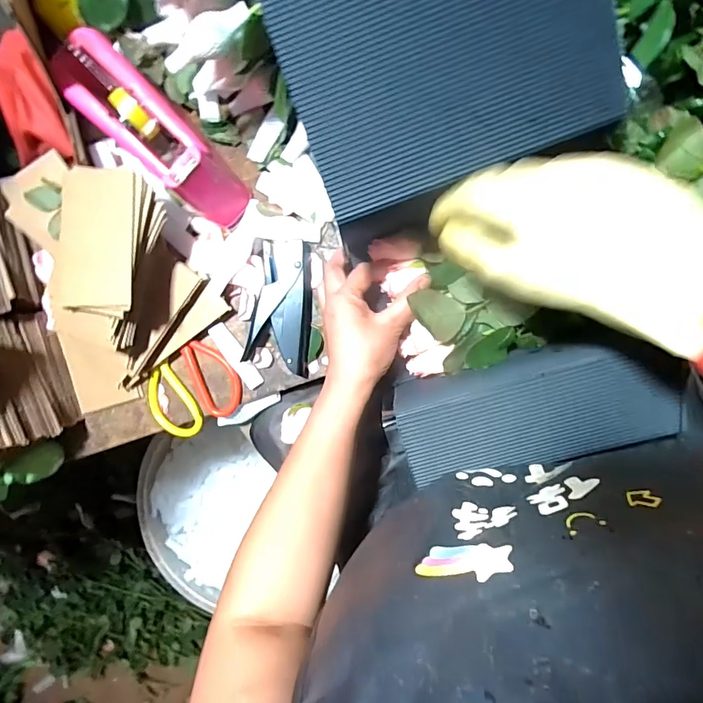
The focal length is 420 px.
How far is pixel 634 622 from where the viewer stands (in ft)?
0.490

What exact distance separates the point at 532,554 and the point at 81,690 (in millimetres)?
2040

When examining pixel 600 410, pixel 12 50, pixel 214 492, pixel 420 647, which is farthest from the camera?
pixel 214 492

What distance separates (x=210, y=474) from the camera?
1005 millimetres

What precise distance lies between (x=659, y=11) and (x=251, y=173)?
42.1cm

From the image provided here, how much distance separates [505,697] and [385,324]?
0.279m

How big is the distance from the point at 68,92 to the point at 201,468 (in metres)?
0.801

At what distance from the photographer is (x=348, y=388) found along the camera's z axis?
0.378 metres

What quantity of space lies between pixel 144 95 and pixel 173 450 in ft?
2.603

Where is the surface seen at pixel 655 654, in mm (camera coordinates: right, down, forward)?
(99, 99, 138)

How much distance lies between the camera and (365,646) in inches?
8.00

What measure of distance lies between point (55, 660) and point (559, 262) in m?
1.965

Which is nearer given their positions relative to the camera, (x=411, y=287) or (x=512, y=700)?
(x=512, y=700)

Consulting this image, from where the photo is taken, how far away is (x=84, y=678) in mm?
1534

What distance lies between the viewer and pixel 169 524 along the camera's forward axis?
3.404ft

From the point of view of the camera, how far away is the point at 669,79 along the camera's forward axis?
0.424 meters

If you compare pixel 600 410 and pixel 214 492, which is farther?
pixel 214 492

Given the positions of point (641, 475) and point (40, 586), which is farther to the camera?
point (40, 586)

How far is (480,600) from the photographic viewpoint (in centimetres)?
18.8

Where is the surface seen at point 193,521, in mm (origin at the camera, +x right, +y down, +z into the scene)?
(-374, 404, 1004)

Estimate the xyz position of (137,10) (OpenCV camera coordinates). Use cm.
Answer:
(-23.3, -37.1, 46.1)

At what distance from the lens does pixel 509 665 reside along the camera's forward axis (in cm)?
15.7

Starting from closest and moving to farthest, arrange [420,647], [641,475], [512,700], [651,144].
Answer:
[512,700] < [420,647] < [641,475] < [651,144]
